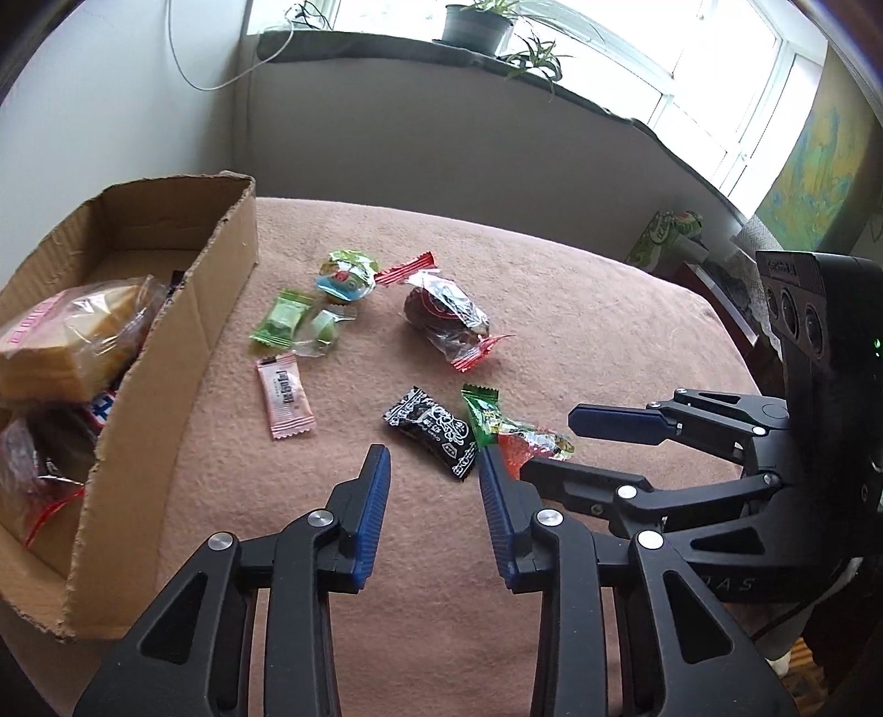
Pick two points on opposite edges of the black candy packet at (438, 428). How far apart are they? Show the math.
Actual size ≈ 2.2 cm
Edge pixels: (424, 447), (450, 413)
Size in pixels = √((450 - 424)² + (447 - 413)²) = 43 px
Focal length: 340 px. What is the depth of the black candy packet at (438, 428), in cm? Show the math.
Distance = focal length × actual size / size in pixels = 340 × 2.2 / 43 = 17.4 cm
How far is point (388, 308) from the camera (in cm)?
21.6
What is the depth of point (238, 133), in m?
0.493
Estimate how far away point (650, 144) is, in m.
0.589
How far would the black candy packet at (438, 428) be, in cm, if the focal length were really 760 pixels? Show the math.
Distance = focal length × actual size / size in pixels = 760 × 2.2 / 43 = 38.9 cm
